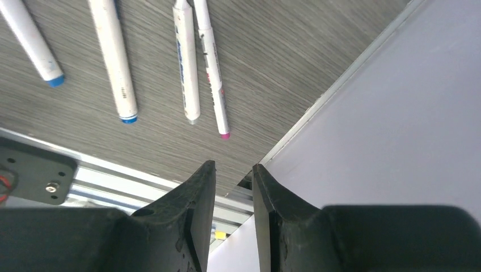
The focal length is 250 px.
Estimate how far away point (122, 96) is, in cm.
18.6
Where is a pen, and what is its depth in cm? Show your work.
Position in the image: (117, 59)
Edge pixels: (105, 62), (127, 58)
Span in pixels = sqrt((127 - 105)^2 + (62 - 58)^2) = 22 px
Real span: about 1.5 cm
Distance from the camera = focal length * real span / span in pixels = 250 * 1.5 / 22 = 17.0 cm
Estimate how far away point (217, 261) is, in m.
0.370
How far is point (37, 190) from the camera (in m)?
0.248
